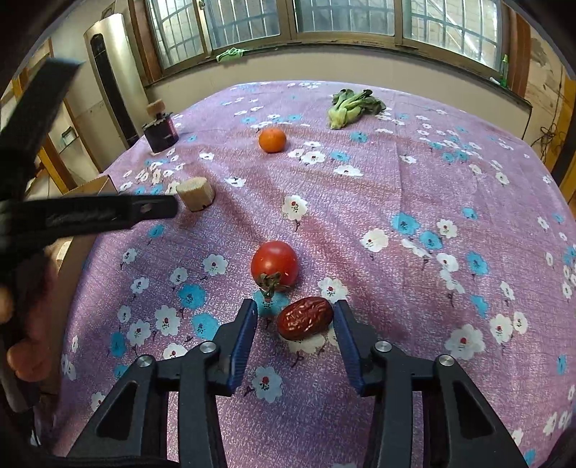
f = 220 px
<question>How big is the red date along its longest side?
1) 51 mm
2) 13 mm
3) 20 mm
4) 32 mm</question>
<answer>4) 32 mm</answer>
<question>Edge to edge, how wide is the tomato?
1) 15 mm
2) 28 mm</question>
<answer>2) 28 mm</answer>
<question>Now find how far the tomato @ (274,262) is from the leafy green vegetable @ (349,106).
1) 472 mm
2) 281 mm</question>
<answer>2) 281 mm</answer>
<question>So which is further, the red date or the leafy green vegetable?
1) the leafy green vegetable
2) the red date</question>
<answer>1) the leafy green vegetable</answer>
